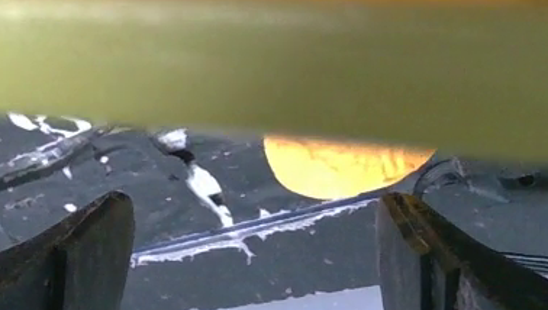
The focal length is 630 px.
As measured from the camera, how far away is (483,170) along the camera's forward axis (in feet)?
0.803

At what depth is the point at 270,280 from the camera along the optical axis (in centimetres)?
33.2

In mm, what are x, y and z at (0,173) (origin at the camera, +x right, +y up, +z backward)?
(-144, -9, -336)

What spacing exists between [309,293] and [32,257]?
0.244 metres

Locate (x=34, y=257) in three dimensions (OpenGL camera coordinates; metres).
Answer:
(-0.038, -0.016, -0.100)

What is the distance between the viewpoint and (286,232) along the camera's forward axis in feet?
0.991

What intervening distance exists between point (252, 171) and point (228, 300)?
0.341 ft

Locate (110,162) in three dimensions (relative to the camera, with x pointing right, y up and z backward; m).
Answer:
(-0.079, -0.004, -0.307)

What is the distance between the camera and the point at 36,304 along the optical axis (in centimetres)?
9.0

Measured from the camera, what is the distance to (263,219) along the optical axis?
303 millimetres

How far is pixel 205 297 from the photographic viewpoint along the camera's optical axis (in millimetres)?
360

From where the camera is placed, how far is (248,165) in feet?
0.928

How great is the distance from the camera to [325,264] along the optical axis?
311 millimetres

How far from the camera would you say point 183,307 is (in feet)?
1.229

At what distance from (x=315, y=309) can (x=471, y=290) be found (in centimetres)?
26.3
